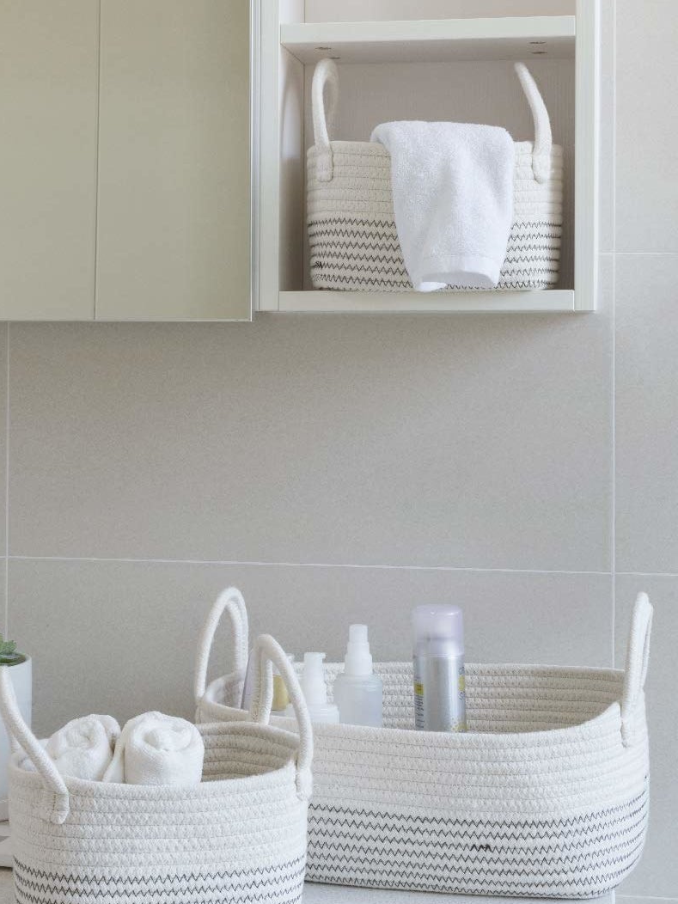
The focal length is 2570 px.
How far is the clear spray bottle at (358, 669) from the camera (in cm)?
230.6
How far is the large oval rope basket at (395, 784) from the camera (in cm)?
217.4
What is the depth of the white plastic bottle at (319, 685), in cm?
227.8
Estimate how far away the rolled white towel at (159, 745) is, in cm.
210.6
